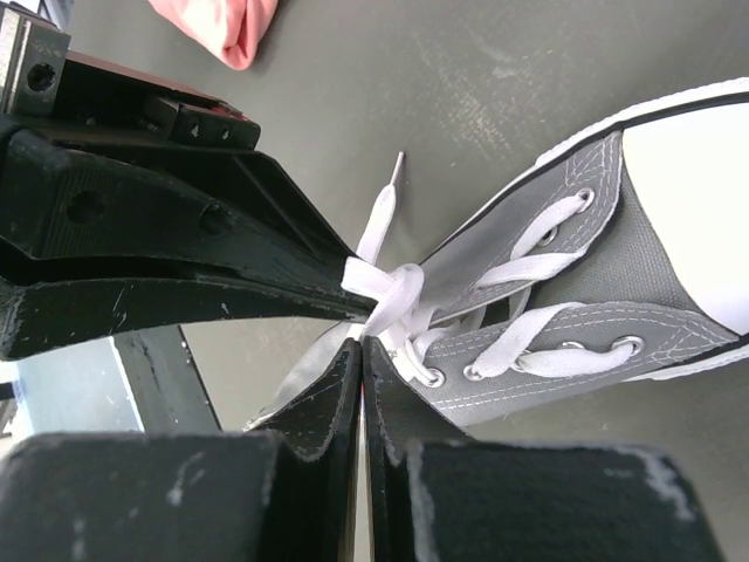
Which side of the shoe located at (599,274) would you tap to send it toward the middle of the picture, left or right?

right

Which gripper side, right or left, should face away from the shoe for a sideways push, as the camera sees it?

left

